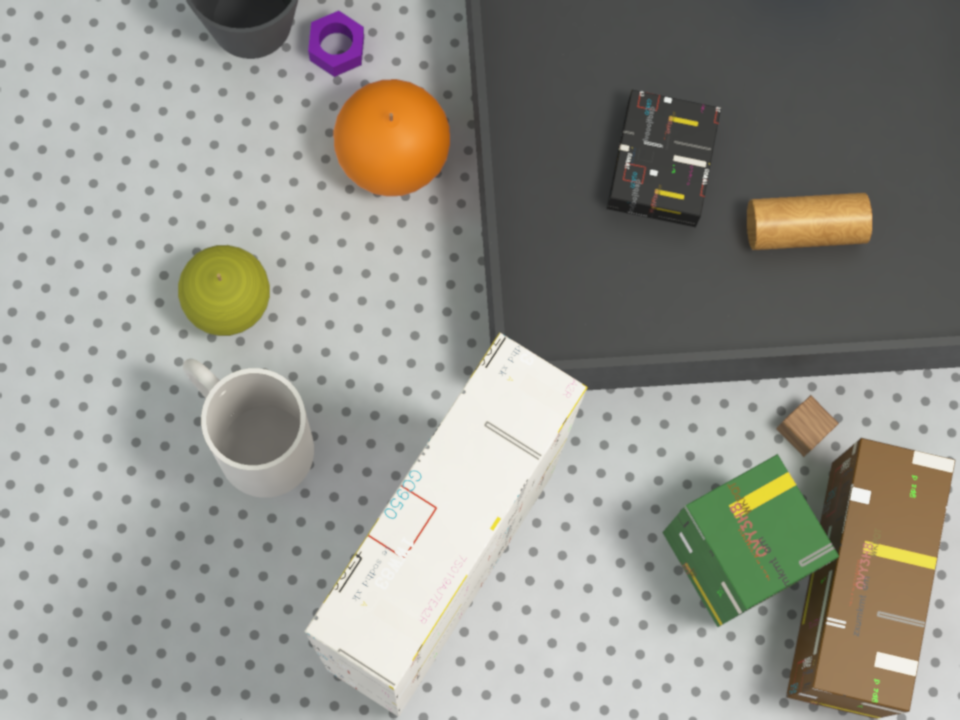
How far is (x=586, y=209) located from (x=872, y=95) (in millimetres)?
231

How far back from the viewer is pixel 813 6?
148.4cm

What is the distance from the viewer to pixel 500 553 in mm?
1350

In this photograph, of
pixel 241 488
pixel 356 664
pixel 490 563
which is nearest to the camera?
pixel 356 664

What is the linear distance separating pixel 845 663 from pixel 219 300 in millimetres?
483

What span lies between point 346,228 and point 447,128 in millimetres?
106

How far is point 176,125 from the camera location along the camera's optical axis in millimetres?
1450

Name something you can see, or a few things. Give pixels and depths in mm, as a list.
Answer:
- box [446, 525]: 1093 mm

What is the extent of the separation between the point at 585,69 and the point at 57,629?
1.810ft

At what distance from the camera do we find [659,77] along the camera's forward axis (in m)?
1.47

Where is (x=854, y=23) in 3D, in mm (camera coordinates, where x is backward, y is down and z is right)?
(-1482, -250, 279)

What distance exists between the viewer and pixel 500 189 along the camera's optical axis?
1444 mm

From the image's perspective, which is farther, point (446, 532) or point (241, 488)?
point (241, 488)

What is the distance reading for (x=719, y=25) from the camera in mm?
1478

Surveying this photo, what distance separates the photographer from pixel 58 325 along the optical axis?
1414 mm

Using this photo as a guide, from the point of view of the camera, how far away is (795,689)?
1.34 metres

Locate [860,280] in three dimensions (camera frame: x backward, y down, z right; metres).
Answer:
(-1.437, -0.057, 0.275)

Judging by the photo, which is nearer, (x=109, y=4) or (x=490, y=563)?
(x=490, y=563)
